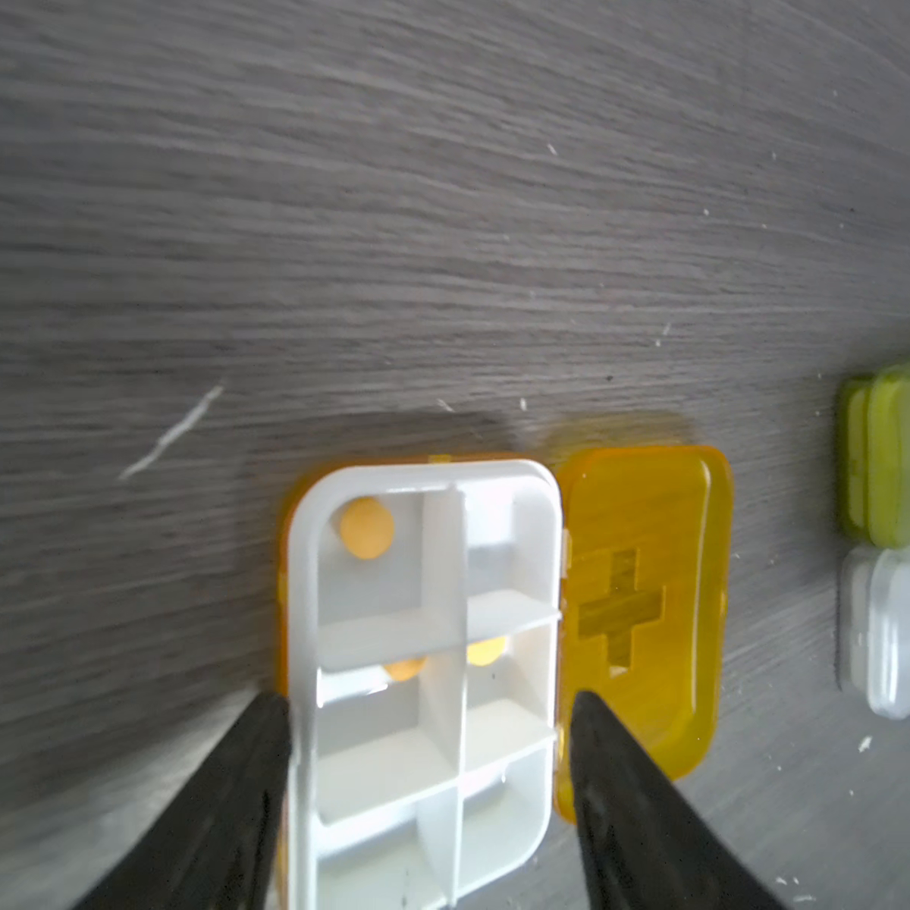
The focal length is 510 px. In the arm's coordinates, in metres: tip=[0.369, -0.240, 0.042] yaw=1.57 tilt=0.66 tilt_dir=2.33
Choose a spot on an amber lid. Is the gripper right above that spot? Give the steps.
Amber lid: pixel (650, 569)
Spot straight below the gripper: (391, 700)
Gap right in the image ≈ 0.090 m
Gap up in the image ≈ 0.011 m
Image right, in the arm's axes = (cos(yaw), sin(yaw)) = (cos(1.57), sin(1.57)) = (0.001, 1.000)
Image up, in the arm's axes = (-sin(yaw), cos(yaw)) = (-1.000, 0.001)
Move = gap right * image right + gap up * image up = 0.090 * (0.001, 1.000) + 0.011 * (-1.000, 0.001) = (-0.011, 0.090) m
Target = tip + move = (0.369, -0.240) + (-0.011, 0.090) = (0.358, -0.150) m
Distance to move = sqrt((-0.011)^2 + 0.090^2) = 0.091 m
Lined up (within 0.02 m)? 0.091 >= 0.02, so no
